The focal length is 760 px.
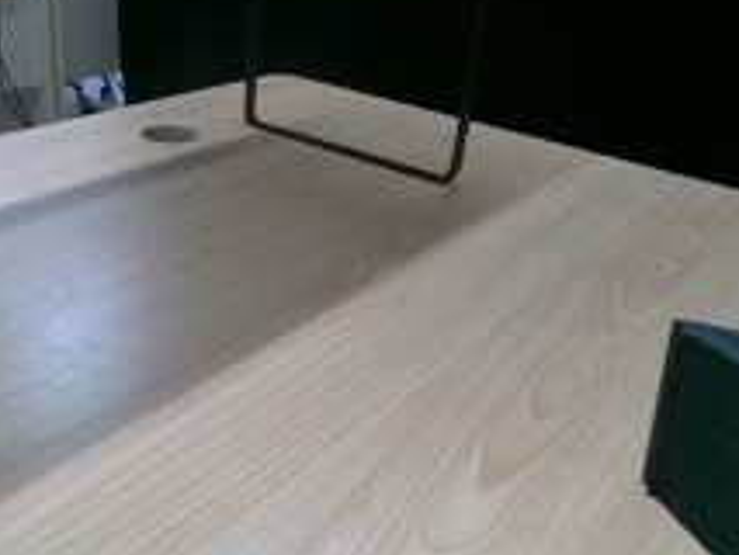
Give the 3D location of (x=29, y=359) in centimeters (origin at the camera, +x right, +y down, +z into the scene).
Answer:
(-16.6, 4.0, 34.6)

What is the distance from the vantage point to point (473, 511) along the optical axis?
0.303 meters

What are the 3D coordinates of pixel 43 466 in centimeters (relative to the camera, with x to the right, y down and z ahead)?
(-13.1, 7.6, 28.3)

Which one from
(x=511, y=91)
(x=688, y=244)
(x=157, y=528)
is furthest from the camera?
(x=511, y=91)

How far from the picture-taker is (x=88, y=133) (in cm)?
65.6

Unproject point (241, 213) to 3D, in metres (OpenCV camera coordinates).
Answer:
(-0.093, -0.046, 0.537)

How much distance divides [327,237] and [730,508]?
43.4 cm

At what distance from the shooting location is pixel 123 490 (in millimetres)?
279

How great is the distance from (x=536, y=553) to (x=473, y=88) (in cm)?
40.9

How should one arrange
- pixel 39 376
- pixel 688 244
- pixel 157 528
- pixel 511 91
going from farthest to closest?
1. pixel 511 91
2. pixel 688 244
3. pixel 39 376
4. pixel 157 528

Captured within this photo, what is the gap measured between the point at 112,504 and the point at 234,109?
572mm

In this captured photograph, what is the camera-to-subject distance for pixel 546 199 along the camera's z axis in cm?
63.8

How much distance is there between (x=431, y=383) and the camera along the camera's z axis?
38.0cm

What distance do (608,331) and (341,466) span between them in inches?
8.08

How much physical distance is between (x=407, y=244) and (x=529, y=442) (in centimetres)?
20.4

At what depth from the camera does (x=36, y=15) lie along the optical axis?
172.6 cm

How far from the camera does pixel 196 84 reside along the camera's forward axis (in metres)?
1.651

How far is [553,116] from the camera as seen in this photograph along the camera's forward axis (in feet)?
3.763

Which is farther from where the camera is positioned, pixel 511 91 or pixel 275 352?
pixel 511 91

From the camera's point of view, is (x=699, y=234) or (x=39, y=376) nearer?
(x=39, y=376)

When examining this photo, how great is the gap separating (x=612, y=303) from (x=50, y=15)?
66.79 inches

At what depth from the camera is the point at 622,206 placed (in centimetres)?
64.1

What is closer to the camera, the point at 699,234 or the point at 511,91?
the point at 699,234
